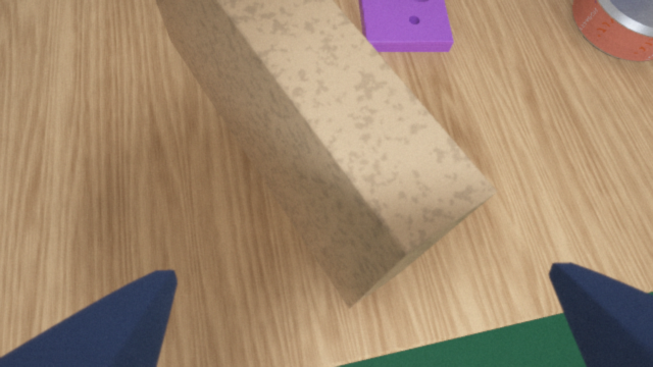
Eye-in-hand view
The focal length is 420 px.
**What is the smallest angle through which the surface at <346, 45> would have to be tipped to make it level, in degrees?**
0 deg

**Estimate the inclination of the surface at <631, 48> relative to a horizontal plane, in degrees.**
90 deg

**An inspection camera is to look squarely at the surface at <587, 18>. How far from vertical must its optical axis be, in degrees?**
90 deg

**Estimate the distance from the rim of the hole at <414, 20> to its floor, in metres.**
0.006m

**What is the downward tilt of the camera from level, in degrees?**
67 deg

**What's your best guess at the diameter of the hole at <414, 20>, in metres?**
0.009m

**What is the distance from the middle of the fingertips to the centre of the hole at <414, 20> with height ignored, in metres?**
0.231m

